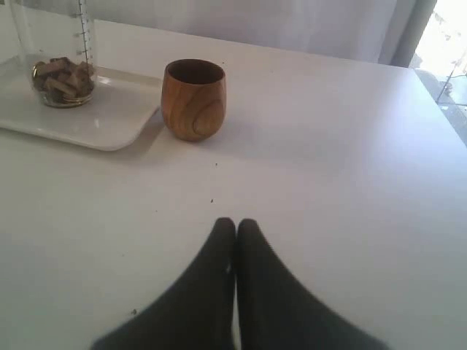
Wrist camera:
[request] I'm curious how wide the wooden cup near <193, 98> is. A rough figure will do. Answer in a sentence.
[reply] The width of the wooden cup near <193, 98> is 0.07 m.
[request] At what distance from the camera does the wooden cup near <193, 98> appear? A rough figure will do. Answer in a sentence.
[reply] The distance from the camera to the wooden cup near <193, 98> is 0.38 m.
